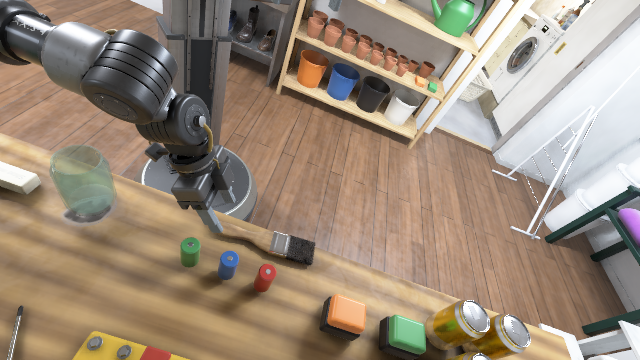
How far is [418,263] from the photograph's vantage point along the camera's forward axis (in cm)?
183.3

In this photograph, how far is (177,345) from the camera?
1.510ft

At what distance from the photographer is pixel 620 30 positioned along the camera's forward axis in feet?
7.197

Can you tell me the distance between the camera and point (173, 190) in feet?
1.464

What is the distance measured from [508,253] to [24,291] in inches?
99.81

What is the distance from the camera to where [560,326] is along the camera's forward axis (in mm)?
1887

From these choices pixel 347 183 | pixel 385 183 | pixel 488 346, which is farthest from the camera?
pixel 385 183

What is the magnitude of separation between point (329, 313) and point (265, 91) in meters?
2.216

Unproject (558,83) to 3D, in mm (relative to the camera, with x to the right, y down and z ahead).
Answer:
(2088, -845, 2599)

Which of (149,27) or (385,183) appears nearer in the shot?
(385,183)

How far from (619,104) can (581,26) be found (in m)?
0.847

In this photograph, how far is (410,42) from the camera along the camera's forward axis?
2370mm

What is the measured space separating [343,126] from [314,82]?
0.434m

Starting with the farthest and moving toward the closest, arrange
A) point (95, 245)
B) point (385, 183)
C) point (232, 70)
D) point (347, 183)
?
point (232, 70) → point (385, 183) → point (347, 183) → point (95, 245)

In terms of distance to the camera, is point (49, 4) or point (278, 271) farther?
point (49, 4)

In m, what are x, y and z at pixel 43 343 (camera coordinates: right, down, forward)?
(-0.383, 0.227, 0.412)

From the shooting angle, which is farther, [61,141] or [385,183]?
[385,183]

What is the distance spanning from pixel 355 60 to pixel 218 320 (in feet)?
6.764

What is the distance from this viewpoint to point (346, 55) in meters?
2.184

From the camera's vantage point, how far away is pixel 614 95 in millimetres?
2357

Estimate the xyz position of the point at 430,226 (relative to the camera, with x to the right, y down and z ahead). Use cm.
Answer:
(77.4, 32.6, 208.0)

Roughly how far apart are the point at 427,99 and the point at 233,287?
8.290 ft

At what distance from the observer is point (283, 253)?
60.1 centimetres
